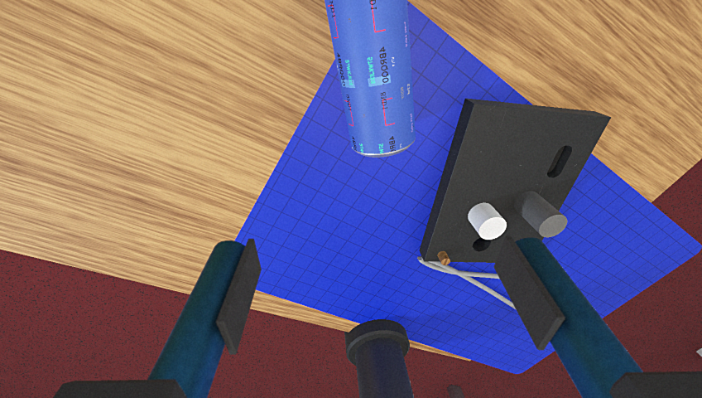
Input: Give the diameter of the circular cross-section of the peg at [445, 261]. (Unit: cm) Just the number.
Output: 1.0
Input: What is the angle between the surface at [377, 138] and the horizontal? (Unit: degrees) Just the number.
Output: 16
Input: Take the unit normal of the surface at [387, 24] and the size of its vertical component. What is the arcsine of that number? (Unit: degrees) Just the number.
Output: 73
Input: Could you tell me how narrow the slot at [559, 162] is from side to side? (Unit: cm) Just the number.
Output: 1.5
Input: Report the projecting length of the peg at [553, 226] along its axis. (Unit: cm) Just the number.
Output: 4.1
